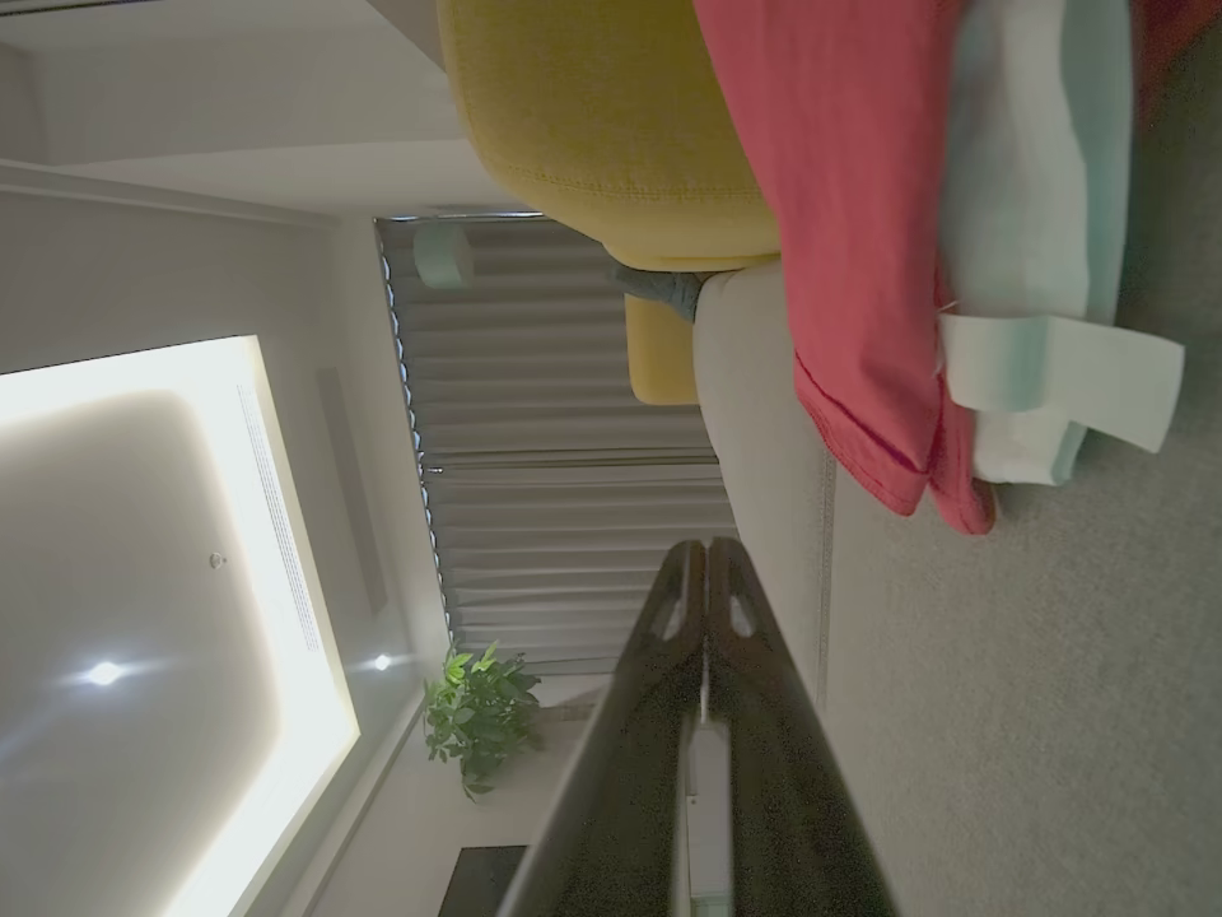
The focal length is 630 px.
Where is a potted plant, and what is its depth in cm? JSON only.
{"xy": [472, 712], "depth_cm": 352.4}
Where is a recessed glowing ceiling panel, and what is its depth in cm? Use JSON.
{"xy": [102, 547], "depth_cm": 215.1}
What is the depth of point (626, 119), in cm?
48.2
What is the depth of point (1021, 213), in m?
0.14
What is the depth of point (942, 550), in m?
0.25
